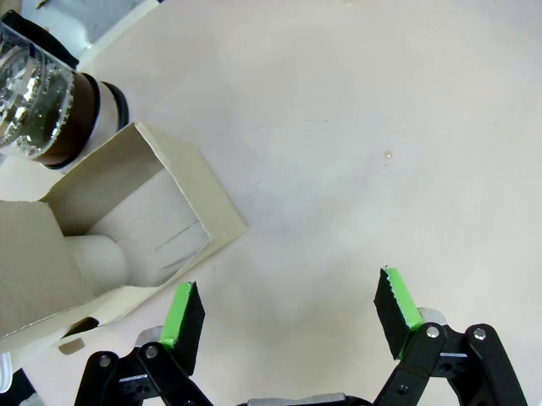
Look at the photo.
[request] Is the camera closer to the point at (471, 306) than to the brown cardboard carrier at (128, 223)? Answer yes or no.
[reply] Yes.
[request] Checking: how far is the point at (229, 146) from the brown cardboard carrier at (128, 223)? Round it. Use a full sentence.
[reply] The brown cardboard carrier at (128, 223) lies at a distance from the point at (229, 146) of about 12 centimeters.
[request] What's the camera depth reading for the point at (229, 146)? Round it. Use a full sentence.
[reply] The point at (229, 146) is at a depth of 25 centimeters.
[request] Work out how far the point at (153, 54) is from the camera's viewpoint. Round it. Use a full sentence.
[reply] The camera sees the point at (153, 54) at a depth of 27 centimeters.
[request] Pick the nearer of the point at (71, 175) and the point at (431, 222). Use a full sentence.
[reply] Comparing the point at (71, 175) and the point at (431, 222), the smaller distance from the camera belongs to the point at (71, 175).
[request] From where this photo was taken, how far away is the point at (325, 345)? Round it. Use a full sentence.
[reply] From the lens, the point at (325, 345) is about 23 centimeters away.
